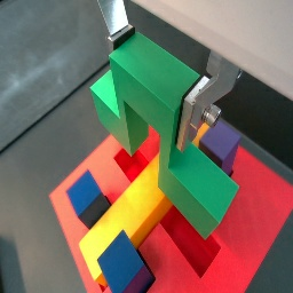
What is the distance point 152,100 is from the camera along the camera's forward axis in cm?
12.4

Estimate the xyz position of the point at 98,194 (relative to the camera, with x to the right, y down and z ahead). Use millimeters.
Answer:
(-47, 38, 185)

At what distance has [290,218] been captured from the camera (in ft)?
0.78

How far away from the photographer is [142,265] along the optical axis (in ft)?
0.48

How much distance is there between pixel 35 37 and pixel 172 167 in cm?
44.8

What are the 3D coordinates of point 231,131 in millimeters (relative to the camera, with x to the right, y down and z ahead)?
(94, -12, 189)

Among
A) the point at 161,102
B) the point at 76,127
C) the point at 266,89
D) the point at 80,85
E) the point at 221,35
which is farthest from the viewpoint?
the point at 80,85

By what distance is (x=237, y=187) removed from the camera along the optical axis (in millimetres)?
148

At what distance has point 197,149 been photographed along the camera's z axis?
0.17 metres

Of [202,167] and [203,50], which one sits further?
[203,50]

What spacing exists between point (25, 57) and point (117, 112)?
1.210 ft

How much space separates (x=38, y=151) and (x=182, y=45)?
0.36m

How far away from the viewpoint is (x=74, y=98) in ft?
1.45

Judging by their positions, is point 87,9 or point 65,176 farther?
point 87,9

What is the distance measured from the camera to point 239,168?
225mm

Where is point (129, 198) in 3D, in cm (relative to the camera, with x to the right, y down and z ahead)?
(-1.5, 4.5, 20.4)

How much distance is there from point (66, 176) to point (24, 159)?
12.0 cm

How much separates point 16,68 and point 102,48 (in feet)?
0.68

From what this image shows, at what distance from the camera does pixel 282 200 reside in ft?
0.65

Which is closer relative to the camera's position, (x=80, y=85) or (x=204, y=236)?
(x=204, y=236)

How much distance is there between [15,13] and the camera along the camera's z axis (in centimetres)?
41.7

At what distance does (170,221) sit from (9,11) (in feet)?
1.63

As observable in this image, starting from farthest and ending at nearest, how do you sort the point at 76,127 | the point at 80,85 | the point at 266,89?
the point at 80,85, the point at 76,127, the point at 266,89
